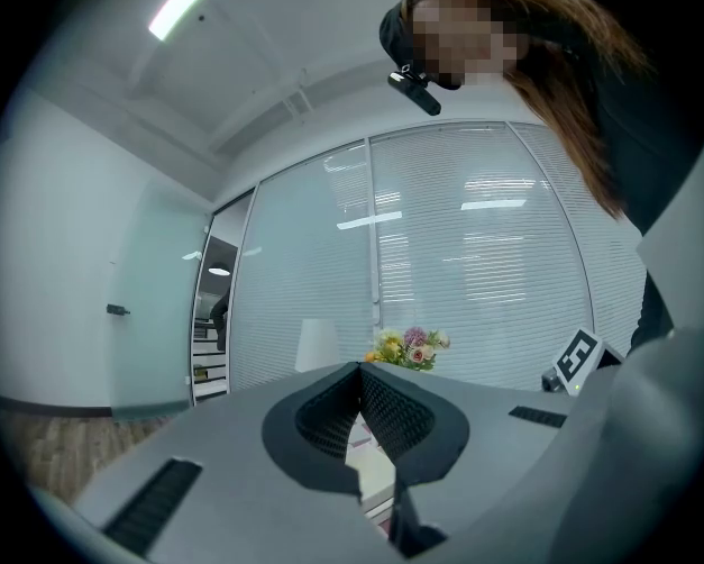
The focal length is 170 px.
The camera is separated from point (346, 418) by 9 centimeters.
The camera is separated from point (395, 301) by 74 centimeters.
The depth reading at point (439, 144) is 86 centimeters.
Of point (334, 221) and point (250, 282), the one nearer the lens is point (334, 221).
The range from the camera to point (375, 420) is 8 centimeters.
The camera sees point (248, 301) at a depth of 109 centimeters.
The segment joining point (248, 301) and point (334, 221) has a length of 80 centimeters.
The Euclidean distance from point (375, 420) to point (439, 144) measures 137 centimeters.
